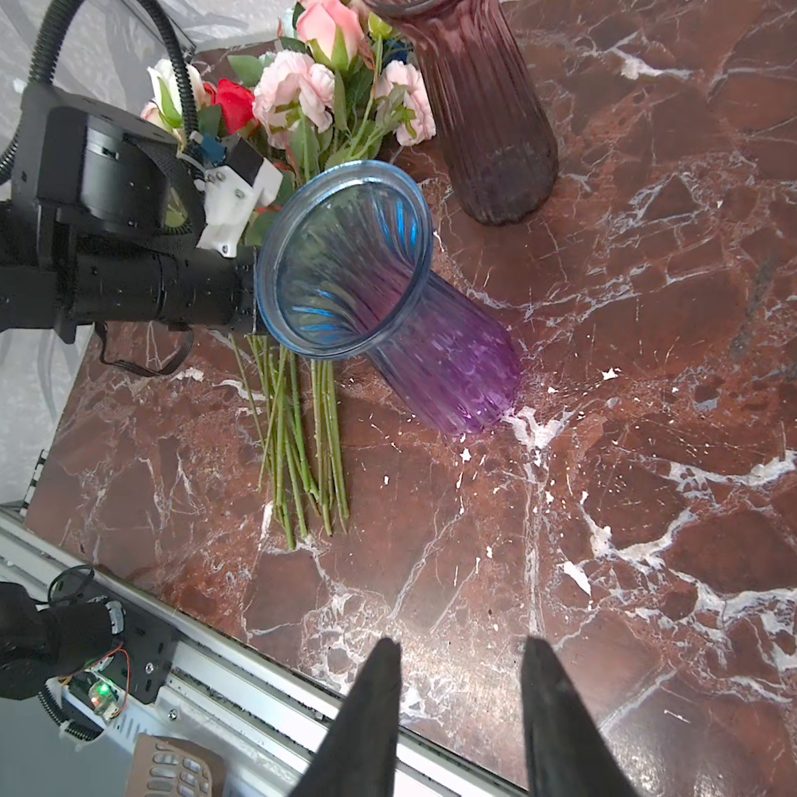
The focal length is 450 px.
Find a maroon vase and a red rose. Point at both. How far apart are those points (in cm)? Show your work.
Maroon vase: at (496, 137), depth ≈ 35.7 cm
Red rose: at (235, 97), depth ≈ 49.3 cm
Offset in the image plane ≈ 29.7 cm
Depth offset = 49.3 - 35.7 = 13.6 cm
Straight-line distance = sqrt(offset in the image plane^2 + depth offset^2) = sqrt(29.7^2 + 13.6^2) = 32.7 cm
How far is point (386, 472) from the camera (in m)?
0.435
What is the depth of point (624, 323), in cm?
39.0
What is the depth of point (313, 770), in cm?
6.1
